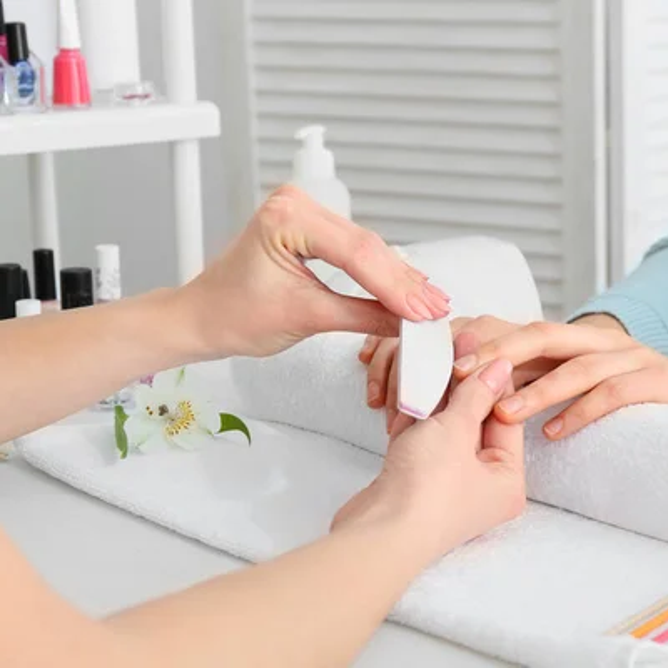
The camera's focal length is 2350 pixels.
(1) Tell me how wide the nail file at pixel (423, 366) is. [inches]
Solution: 1.2 inches
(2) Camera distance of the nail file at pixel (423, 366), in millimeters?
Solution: 1270 millimeters
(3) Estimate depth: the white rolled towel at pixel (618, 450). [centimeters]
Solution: 127.6 centimeters
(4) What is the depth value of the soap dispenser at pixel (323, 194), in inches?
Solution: 67.0 inches
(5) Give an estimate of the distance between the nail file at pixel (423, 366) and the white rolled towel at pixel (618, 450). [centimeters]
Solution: 11.6 centimeters
